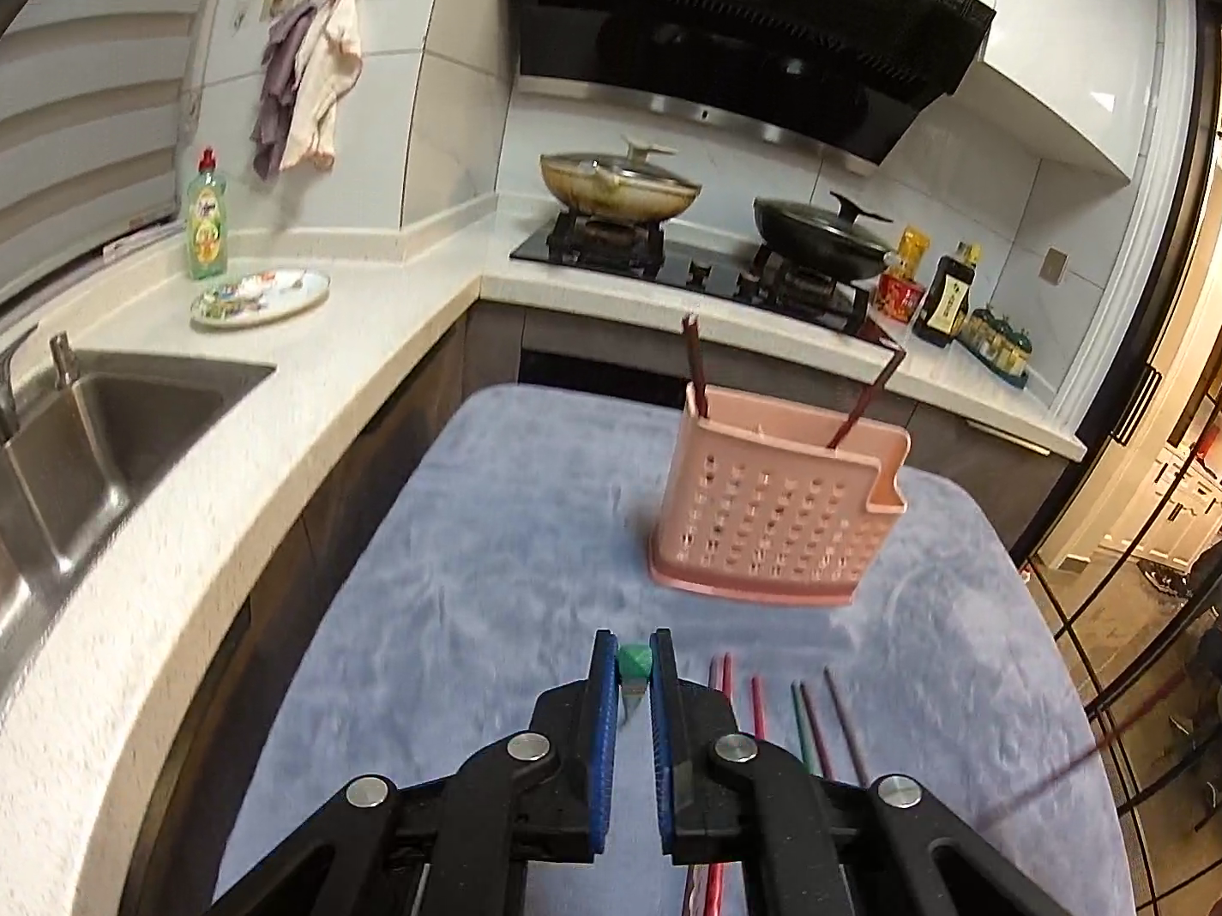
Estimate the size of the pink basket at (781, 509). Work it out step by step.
Actual size ≈ 16.1 cm
Edges: (760, 602), (805, 405)
Apparent size = √((805 − 760)² + (602 − 405)²) = 202 px
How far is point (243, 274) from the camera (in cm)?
61.3
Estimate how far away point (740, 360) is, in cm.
82.6
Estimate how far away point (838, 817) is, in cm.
6.4
